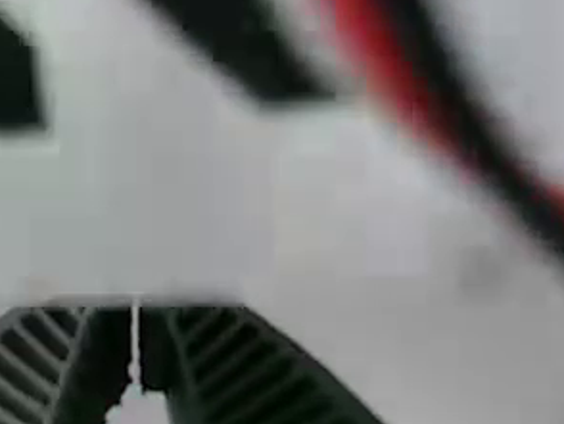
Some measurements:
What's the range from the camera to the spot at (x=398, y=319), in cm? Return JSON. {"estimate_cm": 27.6}
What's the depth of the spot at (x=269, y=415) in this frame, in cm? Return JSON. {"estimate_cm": 10.1}
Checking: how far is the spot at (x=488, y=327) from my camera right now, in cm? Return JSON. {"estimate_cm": 27.3}
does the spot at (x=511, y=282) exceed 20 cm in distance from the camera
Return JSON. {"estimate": true}
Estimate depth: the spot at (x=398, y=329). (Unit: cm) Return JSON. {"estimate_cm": 27.6}
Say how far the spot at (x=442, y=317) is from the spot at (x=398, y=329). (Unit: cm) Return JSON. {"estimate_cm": 1.4}
